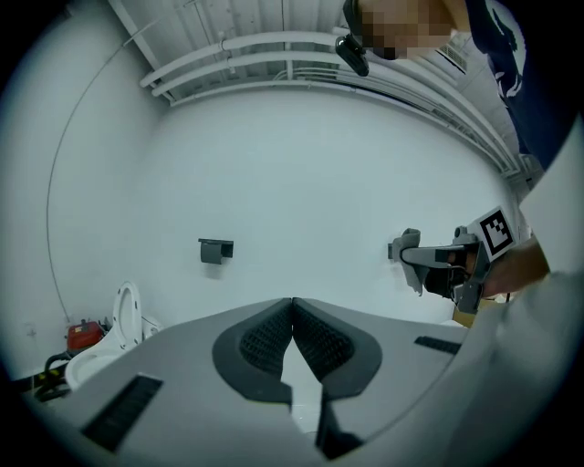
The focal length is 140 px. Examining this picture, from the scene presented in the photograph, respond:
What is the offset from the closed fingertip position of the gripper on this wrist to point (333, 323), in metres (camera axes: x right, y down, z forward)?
(0.016, -0.002, -0.041)

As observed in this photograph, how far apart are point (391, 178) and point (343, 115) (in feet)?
2.439

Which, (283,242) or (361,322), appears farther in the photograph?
(283,242)

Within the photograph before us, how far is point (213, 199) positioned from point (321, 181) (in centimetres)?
80.7

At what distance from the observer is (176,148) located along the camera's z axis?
993 mm

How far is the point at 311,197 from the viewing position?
0.929 m

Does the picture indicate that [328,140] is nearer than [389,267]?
No

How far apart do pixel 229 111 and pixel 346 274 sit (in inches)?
71.79

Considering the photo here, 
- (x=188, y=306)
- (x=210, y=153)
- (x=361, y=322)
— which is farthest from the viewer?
(x=210, y=153)

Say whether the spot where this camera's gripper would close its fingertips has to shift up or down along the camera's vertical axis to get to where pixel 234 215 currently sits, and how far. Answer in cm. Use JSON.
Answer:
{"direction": "up", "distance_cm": 18.1}

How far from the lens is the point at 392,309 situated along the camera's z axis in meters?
0.850

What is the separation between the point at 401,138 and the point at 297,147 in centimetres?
109.6

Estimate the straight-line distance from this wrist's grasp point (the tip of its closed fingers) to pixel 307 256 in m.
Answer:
0.786

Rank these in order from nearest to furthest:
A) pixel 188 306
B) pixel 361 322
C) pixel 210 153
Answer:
pixel 361 322
pixel 188 306
pixel 210 153

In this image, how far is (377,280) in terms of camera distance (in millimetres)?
874

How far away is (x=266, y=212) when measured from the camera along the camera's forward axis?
91.5 cm

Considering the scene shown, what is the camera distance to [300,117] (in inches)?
40.15

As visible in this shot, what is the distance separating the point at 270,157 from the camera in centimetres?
96.7

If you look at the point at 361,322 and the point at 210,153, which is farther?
the point at 210,153

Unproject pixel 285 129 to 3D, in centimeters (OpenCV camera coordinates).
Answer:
(-5.6, -89.4, 100.3)

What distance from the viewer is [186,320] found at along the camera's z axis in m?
0.810

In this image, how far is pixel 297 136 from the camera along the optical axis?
3.253ft

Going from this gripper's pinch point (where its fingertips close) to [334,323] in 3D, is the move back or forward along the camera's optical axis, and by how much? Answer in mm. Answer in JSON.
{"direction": "back", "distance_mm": 41}

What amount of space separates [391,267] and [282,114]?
1598 mm

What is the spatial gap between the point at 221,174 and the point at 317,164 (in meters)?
0.738

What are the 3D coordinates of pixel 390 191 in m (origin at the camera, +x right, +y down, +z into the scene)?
(0.789, -0.338, 0.943)

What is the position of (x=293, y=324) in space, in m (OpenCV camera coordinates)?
(0.001, 0.074, 0.101)
